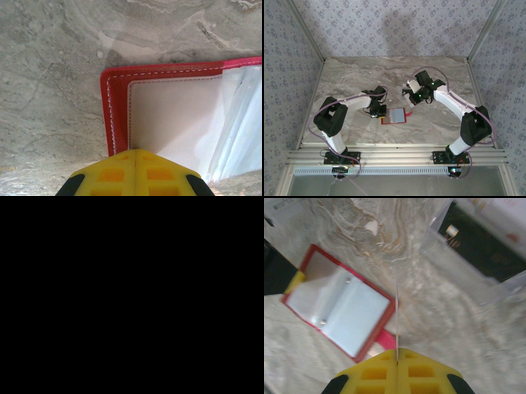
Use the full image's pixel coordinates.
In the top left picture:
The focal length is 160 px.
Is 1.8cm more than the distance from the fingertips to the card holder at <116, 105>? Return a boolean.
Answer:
False
